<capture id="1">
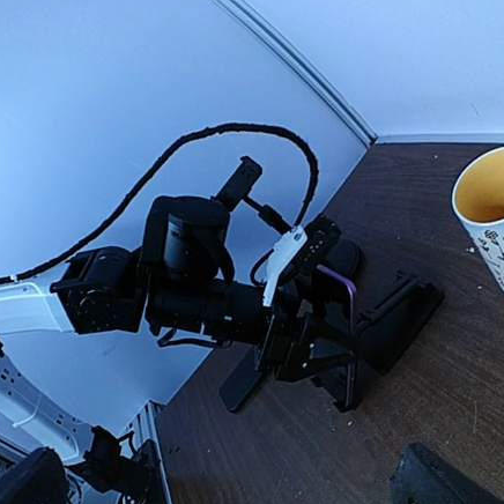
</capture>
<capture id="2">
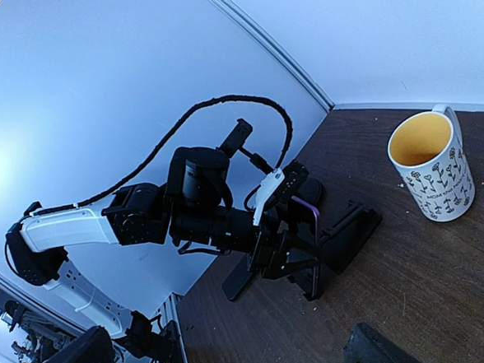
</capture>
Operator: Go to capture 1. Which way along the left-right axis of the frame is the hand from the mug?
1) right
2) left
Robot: 2)
